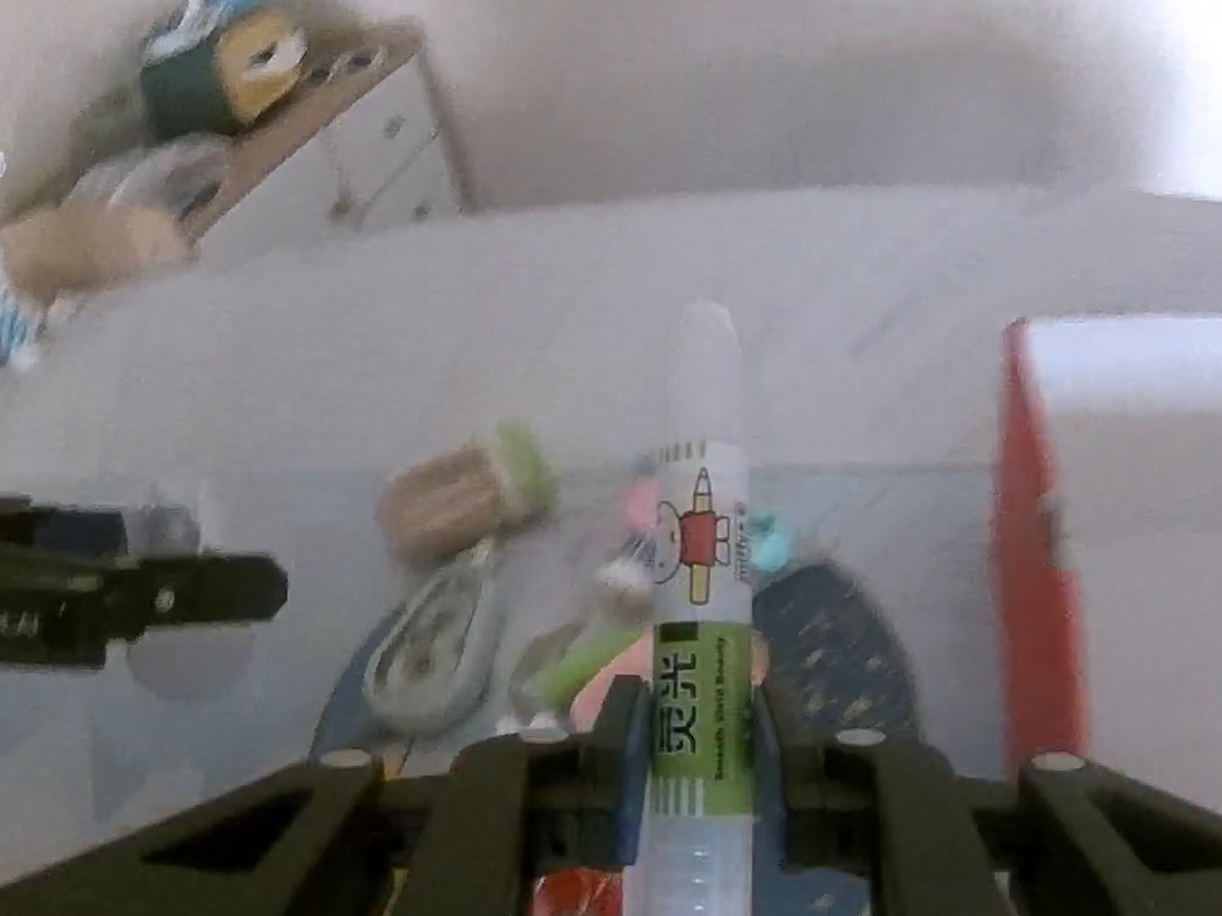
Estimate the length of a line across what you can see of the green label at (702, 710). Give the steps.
Real size ≈ 2.8 cm
Edges: (702, 623), (702, 816)
Apparent size = 816 - 623 = 193 px
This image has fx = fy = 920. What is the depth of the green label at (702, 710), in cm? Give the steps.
Depth = focal length · real size / apparent size = 920 · 2.8 / 193 = 13.3 cm
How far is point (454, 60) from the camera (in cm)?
117.2
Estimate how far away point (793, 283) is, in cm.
52.9
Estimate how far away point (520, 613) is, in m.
0.377
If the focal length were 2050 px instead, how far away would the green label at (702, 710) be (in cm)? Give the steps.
Depth = focal length · real size / apparent size = 2050 · 2.8 / 193 = 29.7 cm
